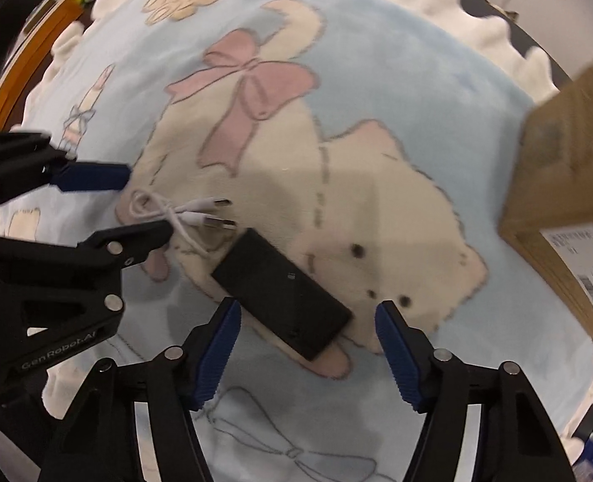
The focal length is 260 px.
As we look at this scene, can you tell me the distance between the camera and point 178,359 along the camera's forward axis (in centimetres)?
7.1

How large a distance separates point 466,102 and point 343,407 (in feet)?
0.683

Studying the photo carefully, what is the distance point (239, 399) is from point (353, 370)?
6.7 centimetres

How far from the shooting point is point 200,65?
0.140 metres

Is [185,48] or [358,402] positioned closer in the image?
[358,402]

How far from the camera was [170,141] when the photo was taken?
0.453 feet

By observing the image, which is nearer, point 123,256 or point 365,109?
point 123,256

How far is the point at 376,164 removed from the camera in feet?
0.423

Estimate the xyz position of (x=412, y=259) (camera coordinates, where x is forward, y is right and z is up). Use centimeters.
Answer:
(12.4, 6.1, -1.0)

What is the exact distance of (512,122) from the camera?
0.121m

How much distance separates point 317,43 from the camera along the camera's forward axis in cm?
13.5

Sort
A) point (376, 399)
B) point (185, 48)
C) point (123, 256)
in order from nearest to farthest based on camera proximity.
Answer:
point (123, 256) < point (376, 399) < point (185, 48)

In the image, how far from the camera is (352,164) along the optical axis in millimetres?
130

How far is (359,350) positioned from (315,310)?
35 millimetres

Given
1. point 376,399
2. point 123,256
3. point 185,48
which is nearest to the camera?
point 123,256

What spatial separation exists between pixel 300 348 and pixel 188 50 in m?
0.216

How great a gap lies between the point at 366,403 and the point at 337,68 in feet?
0.663

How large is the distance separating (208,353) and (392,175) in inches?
4.76

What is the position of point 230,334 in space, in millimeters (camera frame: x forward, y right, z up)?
(100, -28, -39)

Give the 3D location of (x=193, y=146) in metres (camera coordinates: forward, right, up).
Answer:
(0.137, -0.062, 0.056)

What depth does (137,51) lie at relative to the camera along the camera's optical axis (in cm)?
14.4

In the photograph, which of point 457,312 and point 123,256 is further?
point 457,312

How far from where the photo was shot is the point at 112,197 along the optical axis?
0.138 meters
